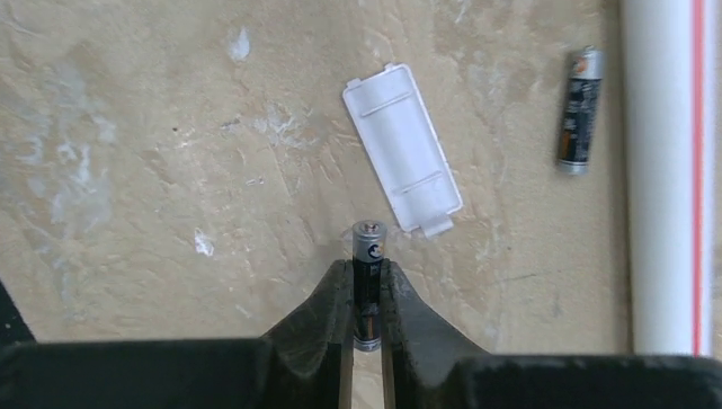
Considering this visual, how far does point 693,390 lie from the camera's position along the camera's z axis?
3.1cm

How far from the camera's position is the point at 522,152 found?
17.3cm

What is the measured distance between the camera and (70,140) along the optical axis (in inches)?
6.37

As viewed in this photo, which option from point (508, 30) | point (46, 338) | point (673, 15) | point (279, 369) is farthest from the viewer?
point (46, 338)

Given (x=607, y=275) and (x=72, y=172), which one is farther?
(x=607, y=275)

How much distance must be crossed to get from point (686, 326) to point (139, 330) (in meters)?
0.197

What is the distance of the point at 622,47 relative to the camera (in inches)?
6.42

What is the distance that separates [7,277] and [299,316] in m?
0.137

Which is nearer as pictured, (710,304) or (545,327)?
(710,304)

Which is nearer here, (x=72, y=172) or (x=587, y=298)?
(x=72, y=172)

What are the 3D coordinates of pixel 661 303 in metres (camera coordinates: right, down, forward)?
(0.107, 0.035, 0.170)

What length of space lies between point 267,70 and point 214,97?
0.020m

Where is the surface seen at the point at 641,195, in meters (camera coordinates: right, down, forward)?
(0.096, -0.003, 0.163)

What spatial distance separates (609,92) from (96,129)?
0.175 m

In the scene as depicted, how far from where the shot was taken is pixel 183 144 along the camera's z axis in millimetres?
165

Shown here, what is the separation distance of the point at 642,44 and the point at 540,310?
0.104m

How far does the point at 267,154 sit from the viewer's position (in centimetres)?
16.7

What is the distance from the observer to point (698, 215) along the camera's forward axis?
0.507 feet

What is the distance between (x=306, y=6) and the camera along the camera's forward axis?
15.4 cm

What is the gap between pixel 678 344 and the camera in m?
0.172

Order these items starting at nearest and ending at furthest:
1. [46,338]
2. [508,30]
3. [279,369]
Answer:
1. [279,369]
2. [508,30]
3. [46,338]

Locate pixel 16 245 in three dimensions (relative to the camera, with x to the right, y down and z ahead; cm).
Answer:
(-11.9, 1.4, 17.2)

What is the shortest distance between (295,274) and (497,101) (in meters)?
0.095
